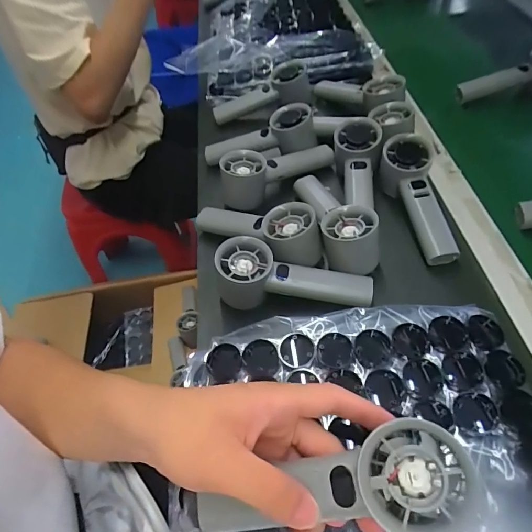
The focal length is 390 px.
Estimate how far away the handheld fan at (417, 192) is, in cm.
44.5
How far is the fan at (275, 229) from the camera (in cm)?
45.3
